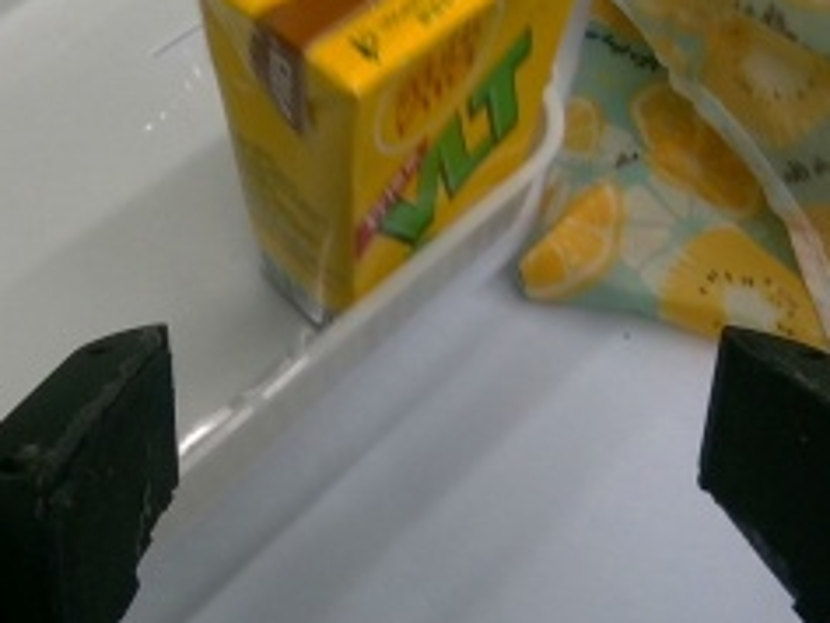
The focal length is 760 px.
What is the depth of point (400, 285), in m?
0.186
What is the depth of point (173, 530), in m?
0.195
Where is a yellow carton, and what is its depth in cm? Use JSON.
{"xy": [386, 8], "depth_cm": 12.6}
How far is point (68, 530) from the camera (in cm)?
6.8
